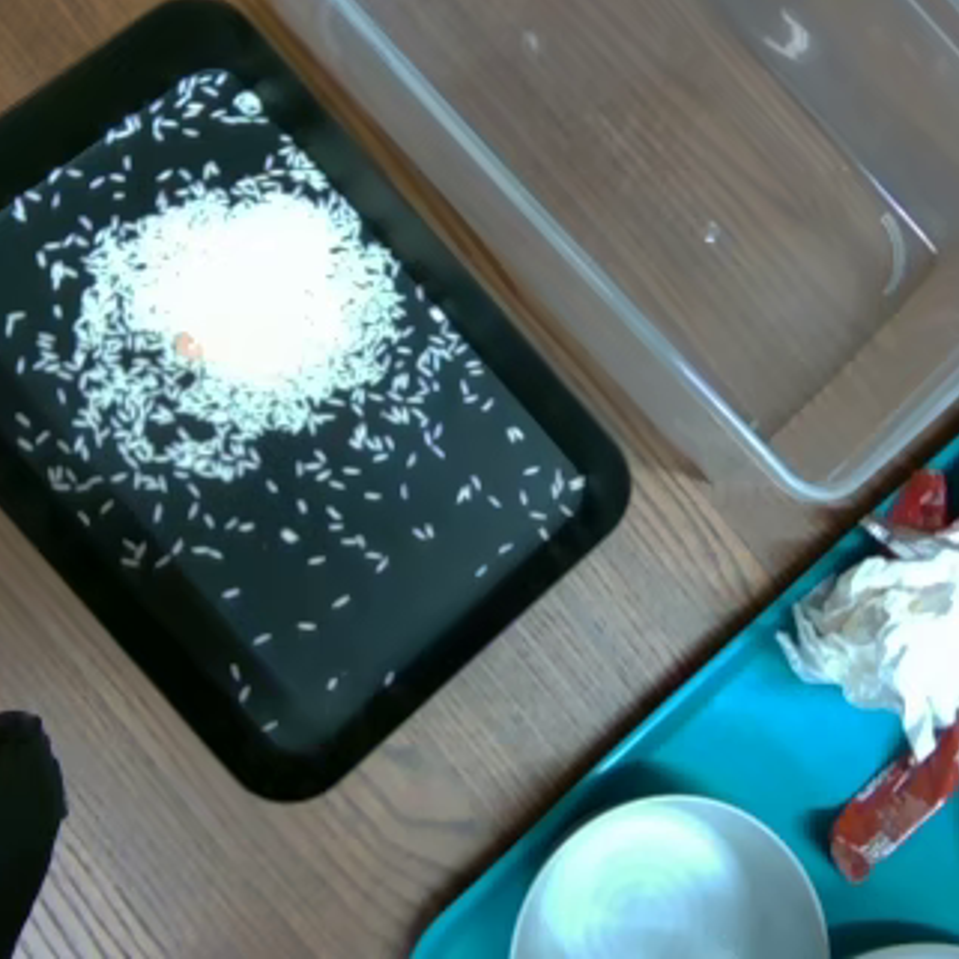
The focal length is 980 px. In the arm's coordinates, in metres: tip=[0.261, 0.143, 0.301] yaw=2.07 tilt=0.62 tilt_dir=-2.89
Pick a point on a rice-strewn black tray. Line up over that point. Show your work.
Rice-strewn black tray: at (300, 575)
Where the gripper would land: (384, 612)
Gap right in the picture: about -0.034 m
Gap up in the picture: about 0.015 m
Picture right, in the arm's axes = (cos(yaw), sin(yaw)) = (cos(2.07), sin(2.07)) = (-0.479, 0.878)
Picture up, in the arm's axes = (-sin(yaw), cos(yaw)) = (-0.878, -0.479)
Move = gap right * picture right + gap up * picture up = -0.034 * (-0.479, 0.878) + 0.015 * (-0.878, -0.479) = (0.003, -0.037) m
New position = tip + move = (0.261, 0.143) + (0.003, -0.037) = (0.264, 0.106) m
Length of the move = sqrt(0.003^2 + (-0.037)^2) = 0.037 m
Lined up before the move (within 0.02 m)? 0.037 >= 0.02, so no
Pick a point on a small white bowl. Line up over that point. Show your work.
Small white bowl: at (673, 882)
Where the gripper would land: (384, 612)
Gap right in the picture: about 0.120 m
Gap up in the picture: about -0.109 m
Picture right, in the arm's axes = (cos(yaw), sin(yaw)) = (cos(2.07), sin(2.07)) = (-0.479, 0.878)
Picture up, in the arm's axes = (-sin(yaw), cos(yaw)) = (-0.878, -0.479)
Move = gap right * picture right + gap up * picture up = 0.120 * (-0.479, 0.878) + (-0.109) * (-0.878, -0.479) = (0.038, 0.158) m
New position = tip + move = (0.261, 0.143) + (0.038, 0.158) = (0.299, 0.301) m
Length of the move = sqrt(0.038^2 + 0.158^2) = 0.163 m
Lined up before the move (within 0.02 m)? 0.163 >= 0.02, so no
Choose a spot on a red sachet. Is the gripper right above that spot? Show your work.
Red sachet: at (912, 784)
Where the gripper would land: (384, 612)
Gap right in the picture: about 0.220 m
Gap up in the picture: about -0.070 m
Picture right, in the arm's axes = (cos(yaw), sin(yaw)) = (cos(2.07), sin(2.07)) = (-0.479, 0.878)
Picture up, in the arm's axes = (-sin(yaw), cos(yaw)) = (-0.878, -0.479)
Move = gap right * picture right + gap up * picture up = 0.220 * (-0.479, 0.878) + (-0.070) * (-0.878, -0.479) = (-0.044, 0.227) m
New position = tip + move = (0.261, 0.143) + (-0.044, 0.227) = (0.217, 0.370) m
Length of the move = sqrt((-0.044)^2 + 0.227^2) = 0.231 m
Lined up (within 0.02 m)? 0.231 >= 0.02, so no
